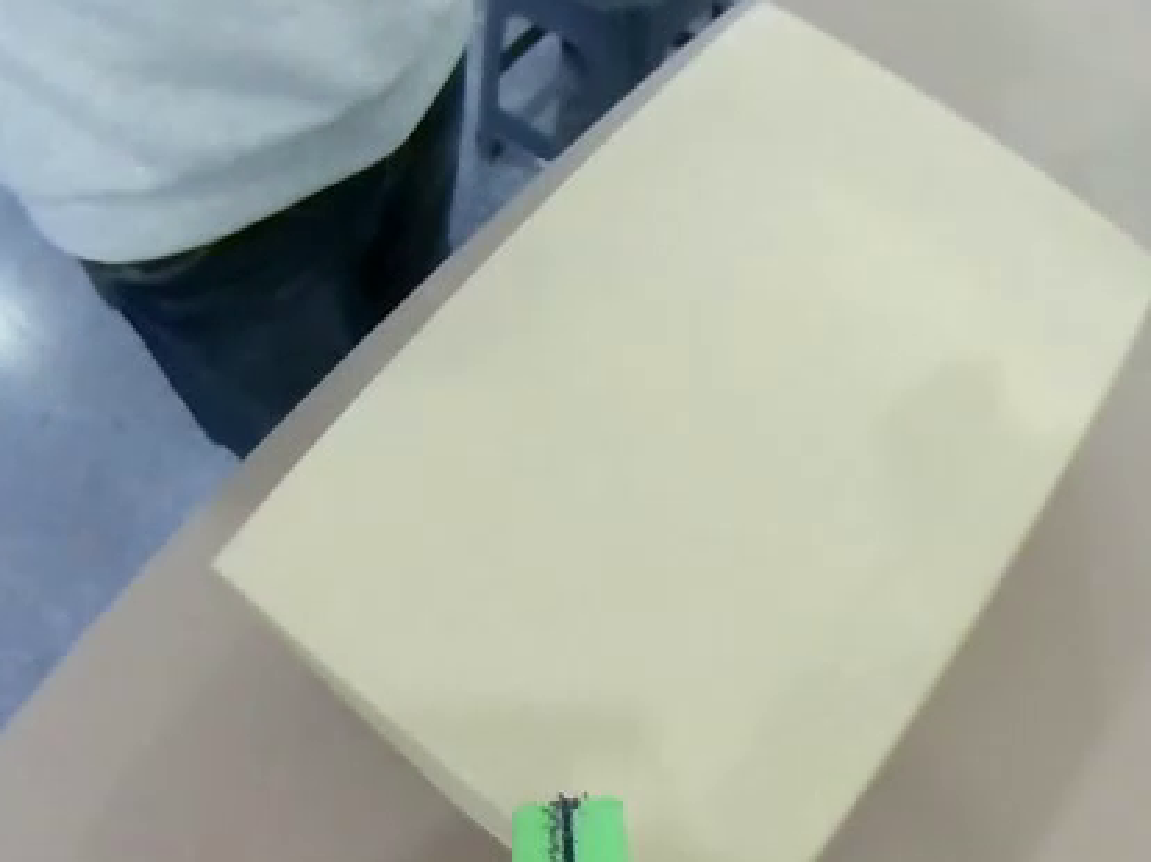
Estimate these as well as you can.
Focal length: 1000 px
Prompt: Before I do anything, I need to know how wide the closed box is.
A. 5.8 in
B. 8.4 in
Response: B

Prompt: At what distance from the camera does the closed box appear?
A. 13.3 in
B. 6.8 in
Response: A

